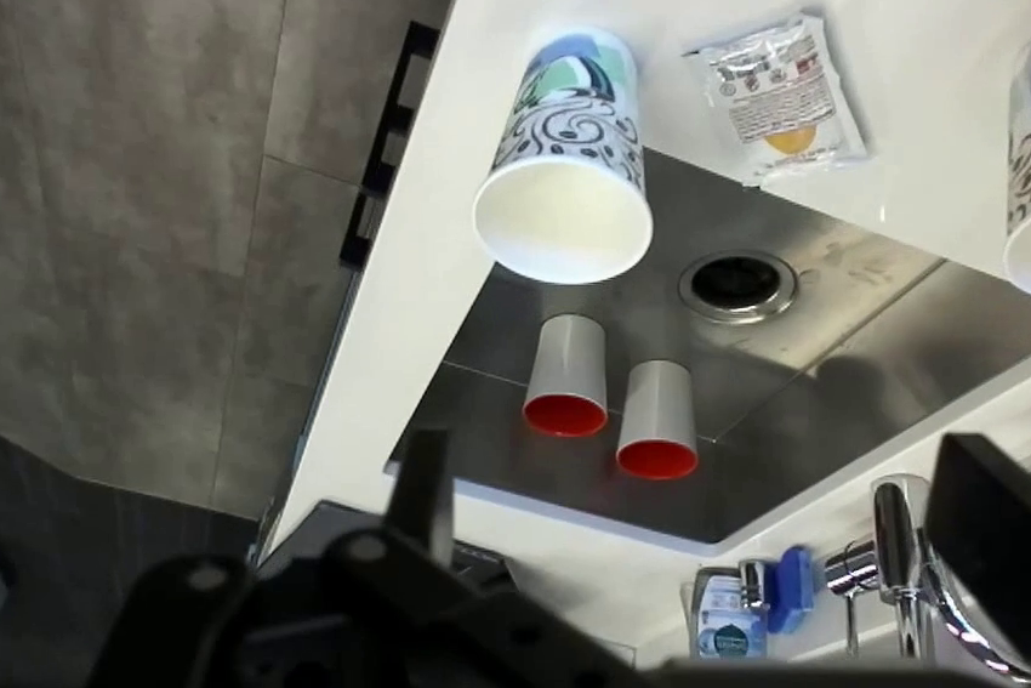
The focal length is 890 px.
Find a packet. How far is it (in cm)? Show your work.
Location: (772, 75)
Edge pixels: (728, 122), (839, 83)
Size in pixels = sqrt((839 - 728)^2 + (122 - 83)^2) = 118 px
True size: about 5.9 cm
Depth = focal length * true size / size in pixels = 890 * 5.9 / 118 = 44.5 cm
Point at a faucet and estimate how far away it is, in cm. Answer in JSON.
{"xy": [889, 564], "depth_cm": 79.8}
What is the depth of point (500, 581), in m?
1.146
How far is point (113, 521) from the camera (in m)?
3.469
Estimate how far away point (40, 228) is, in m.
2.025
